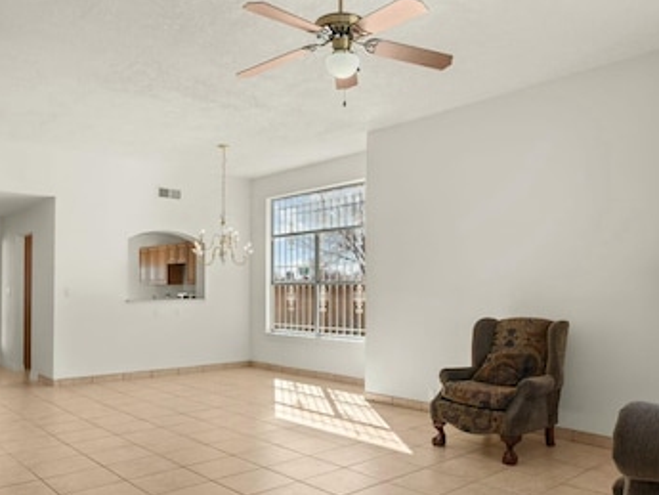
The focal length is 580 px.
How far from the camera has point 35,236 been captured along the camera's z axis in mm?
8146

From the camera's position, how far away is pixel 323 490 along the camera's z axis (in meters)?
3.46

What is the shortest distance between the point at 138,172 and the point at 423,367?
4.75 meters

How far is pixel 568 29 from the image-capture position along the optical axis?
3.89 meters

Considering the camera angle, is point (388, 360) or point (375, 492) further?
point (388, 360)

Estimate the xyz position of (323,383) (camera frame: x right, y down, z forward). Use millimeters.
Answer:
(-60, 1763, 7446)

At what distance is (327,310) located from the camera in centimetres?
786

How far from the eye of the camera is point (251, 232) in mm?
9050

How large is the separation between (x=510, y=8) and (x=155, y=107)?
3.45m

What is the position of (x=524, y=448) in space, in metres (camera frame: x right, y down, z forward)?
(1.50, 1.54, 4.31)

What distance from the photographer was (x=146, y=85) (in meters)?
5.08

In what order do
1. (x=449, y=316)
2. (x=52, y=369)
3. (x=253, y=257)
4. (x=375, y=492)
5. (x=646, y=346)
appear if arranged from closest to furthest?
1. (x=375, y=492)
2. (x=646, y=346)
3. (x=449, y=316)
4. (x=52, y=369)
5. (x=253, y=257)

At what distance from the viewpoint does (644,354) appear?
4.12m

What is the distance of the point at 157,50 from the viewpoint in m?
4.36

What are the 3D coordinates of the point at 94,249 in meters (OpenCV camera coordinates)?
(-3.01, 0.05, 7.74)

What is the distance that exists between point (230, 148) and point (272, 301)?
103 inches

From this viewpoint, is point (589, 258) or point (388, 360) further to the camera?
point (388, 360)

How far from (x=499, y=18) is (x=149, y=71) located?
8.80 feet

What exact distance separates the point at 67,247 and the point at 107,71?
11.3 feet

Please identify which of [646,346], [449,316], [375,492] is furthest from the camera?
[449,316]

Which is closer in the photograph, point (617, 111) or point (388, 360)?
point (617, 111)

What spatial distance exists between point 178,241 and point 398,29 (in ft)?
19.2

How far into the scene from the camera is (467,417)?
163 inches
